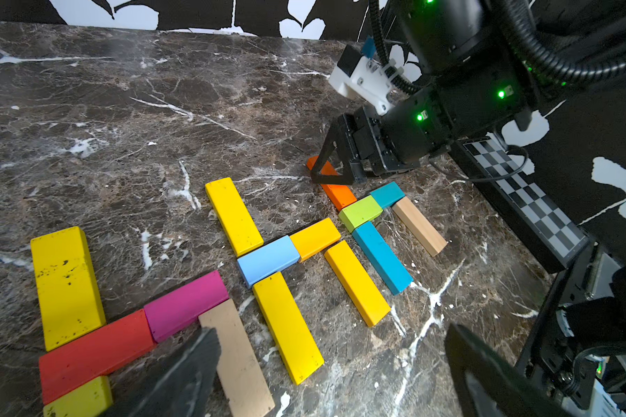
The end effector points straight at the red block near (101, 352) after shifting 0.166 meters to the left and 0.080 meters down.
The along-axis distance from the fingertips to the red block near (101, 352) works out to 0.044 meters.
The arm's lateral step to align the jaws with the yellow bar near (245, 238) is 0.090 meters to the left.
Moving straight along its axis, the tool tip reaches the level of the yellow bar near (245, 238) after 0.146 meters.
